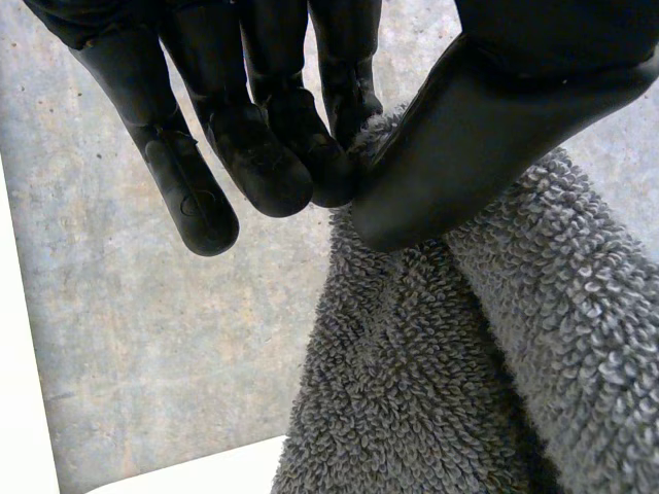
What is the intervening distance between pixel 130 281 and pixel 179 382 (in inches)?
6.56

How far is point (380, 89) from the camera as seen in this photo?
69.3 centimetres

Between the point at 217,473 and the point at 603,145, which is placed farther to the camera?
the point at 603,145

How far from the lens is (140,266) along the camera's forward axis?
0.594 m

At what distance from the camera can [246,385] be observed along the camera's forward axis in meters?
0.621

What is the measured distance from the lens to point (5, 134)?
1.840 feet

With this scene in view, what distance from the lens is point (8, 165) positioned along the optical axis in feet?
1.836

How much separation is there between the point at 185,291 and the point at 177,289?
0.012 m

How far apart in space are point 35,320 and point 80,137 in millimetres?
269

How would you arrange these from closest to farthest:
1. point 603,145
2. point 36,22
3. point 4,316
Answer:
point 4,316, point 36,22, point 603,145

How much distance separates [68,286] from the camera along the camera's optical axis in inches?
22.52

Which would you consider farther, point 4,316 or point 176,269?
point 176,269

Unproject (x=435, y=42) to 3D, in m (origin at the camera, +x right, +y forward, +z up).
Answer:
(0.186, 0.715, 0.371)

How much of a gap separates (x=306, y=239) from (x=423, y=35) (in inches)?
16.53

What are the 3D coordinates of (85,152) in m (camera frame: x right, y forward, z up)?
(-0.355, 0.583, 0.142)

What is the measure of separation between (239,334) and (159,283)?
0.142 m

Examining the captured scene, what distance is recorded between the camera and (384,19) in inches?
27.32

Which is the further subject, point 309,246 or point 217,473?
point 309,246

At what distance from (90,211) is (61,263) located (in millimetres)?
84

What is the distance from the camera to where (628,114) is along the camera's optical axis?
802 millimetres

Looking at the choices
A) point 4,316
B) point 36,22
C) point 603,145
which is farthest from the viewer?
point 603,145

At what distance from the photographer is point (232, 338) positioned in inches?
24.39

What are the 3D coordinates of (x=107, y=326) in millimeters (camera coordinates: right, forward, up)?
(-323, 582, -111)
